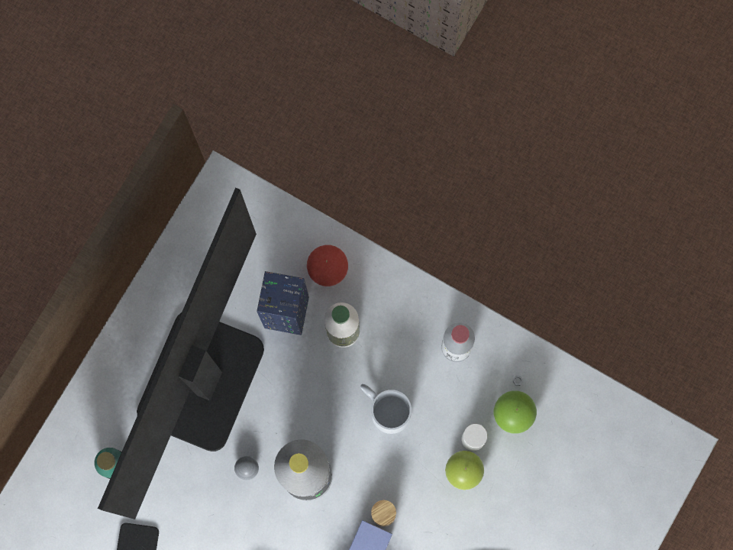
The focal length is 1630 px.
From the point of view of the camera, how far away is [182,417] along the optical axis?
288.9 centimetres

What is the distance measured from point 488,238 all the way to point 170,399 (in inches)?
47.89

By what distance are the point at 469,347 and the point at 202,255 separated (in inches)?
20.56

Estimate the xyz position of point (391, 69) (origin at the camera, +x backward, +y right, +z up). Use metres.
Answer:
(-3.752, 0.057, 0.472)

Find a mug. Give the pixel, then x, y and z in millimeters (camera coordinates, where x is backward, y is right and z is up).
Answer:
[389,409], at (-2893, 41, -239)

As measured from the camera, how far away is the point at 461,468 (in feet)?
9.23

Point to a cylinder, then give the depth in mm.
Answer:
(383,512), 2799 mm

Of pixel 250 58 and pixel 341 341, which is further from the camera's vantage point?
pixel 250 58

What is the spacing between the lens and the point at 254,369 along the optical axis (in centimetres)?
290.3

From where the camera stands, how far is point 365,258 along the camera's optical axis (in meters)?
2.95

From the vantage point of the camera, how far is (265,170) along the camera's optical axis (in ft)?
12.17

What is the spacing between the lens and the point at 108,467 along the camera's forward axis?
2.76m

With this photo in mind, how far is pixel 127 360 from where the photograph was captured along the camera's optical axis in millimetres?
2919

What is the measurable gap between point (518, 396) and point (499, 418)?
49 mm

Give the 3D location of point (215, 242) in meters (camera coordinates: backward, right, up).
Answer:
(-2.519, -0.233, 0.050)

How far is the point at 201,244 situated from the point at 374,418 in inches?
18.02

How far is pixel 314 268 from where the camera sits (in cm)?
288.4

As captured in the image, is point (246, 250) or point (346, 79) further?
point (346, 79)
